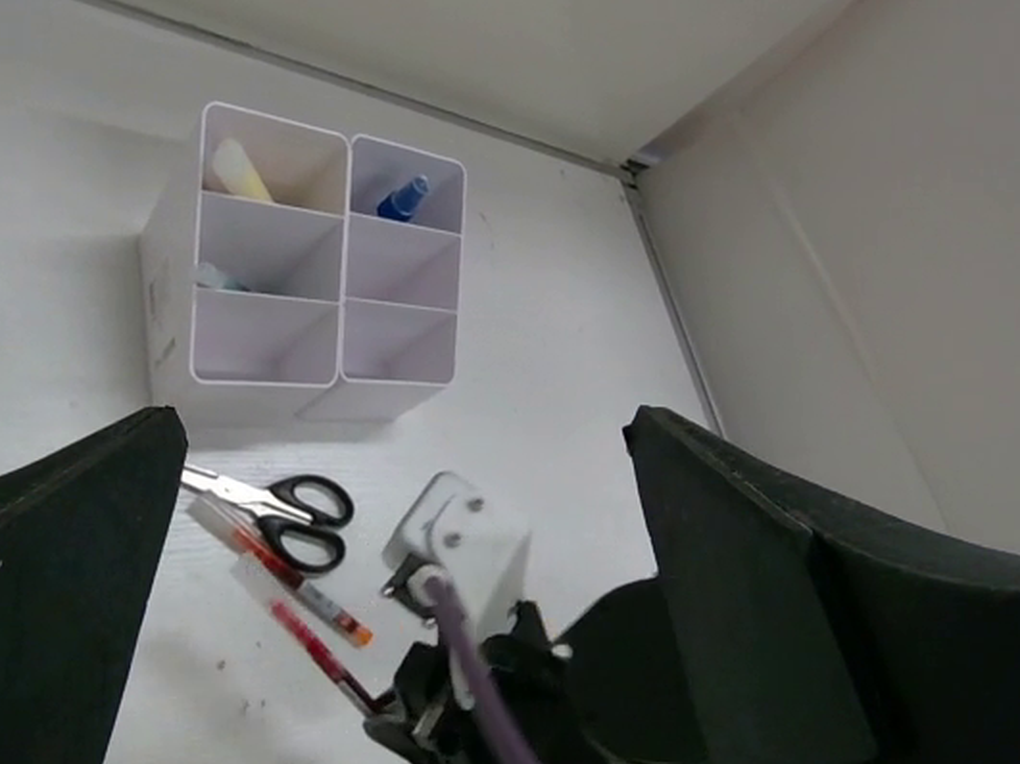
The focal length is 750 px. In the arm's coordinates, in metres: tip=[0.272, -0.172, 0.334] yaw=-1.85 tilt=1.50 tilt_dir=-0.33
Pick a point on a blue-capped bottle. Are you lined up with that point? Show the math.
Blue-capped bottle: pixel (402, 204)
Going straight down, the gripper lands at: (48, 678)
Gap right in the image ≈ 0.123 m
Gap up in the image ≈ 0.295 m
Image right, in the arm's axes = (cos(yaw), sin(yaw)) = (cos(-1.85), sin(-1.85)) = (-0.276, -0.961)
Image up, in the arm's axes = (-sin(yaw), cos(yaw)) = (0.961, -0.276)
Move = gap right * image right + gap up * image up = 0.123 * (-0.276, -0.961) + 0.295 * (0.961, -0.276) = (0.250, -0.200) m
Target = tip + move = (0.272, -0.172) + (0.250, -0.200) = (0.522, -0.372) m
Distance to move = sqrt(0.250^2 + (-0.200)^2) = 0.320 m
Lined up (within 0.02 m)? 0.320 >= 0.02, so no
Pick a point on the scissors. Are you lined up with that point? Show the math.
Scissors: pixel (283, 517)
Going straight down, the gripper lands at: (48, 678)
Gap right in the image ≈ 0.112 m
Gap up in the image ≈ 0.107 m
Image right, in the arm's axes = (cos(yaw), sin(yaw)) = (cos(-1.85), sin(-1.85)) = (-0.276, -0.961)
Image up, in the arm's axes = (-sin(yaw), cos(yaw)) = (0.961, -0.276)
Move = gap right * image right + gap up * image up = 0.112 * (-0.276, -0.961) + 0.107 * (0.961, -0.276) = (0.072, -0.137) m
Target = tip + move = (0.272, -0.172) + (0.072, -0.137) = (0.344, -0.309) m
Distance to move = sqrt(0.072^2 + (-0.137)^2) = 0.155 m
Lined up (within 0.02 m)? 0.155 >= 0.02, so no
